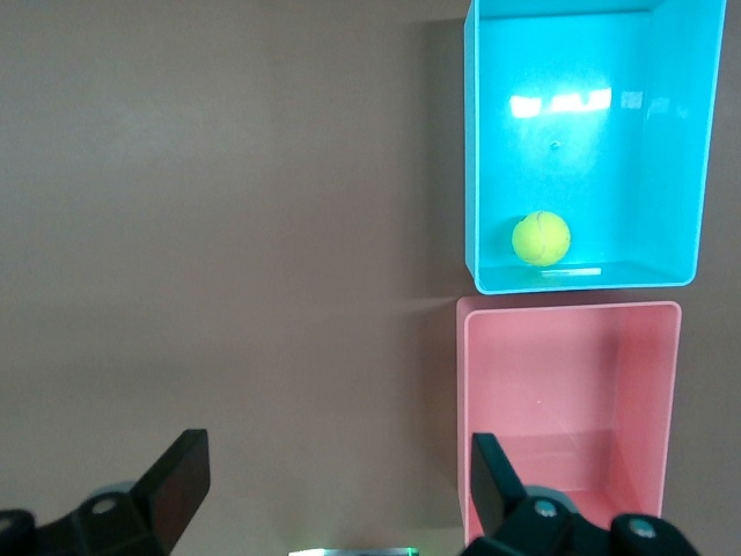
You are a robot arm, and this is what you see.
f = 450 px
In the gripper frame, the vertical correction needed to align with the tennis ball is 7 cm up.
The axial distance from the jaws to the tennis ball is 36 cm.
In the photo, the tennis ball is found to the right of the gripper.
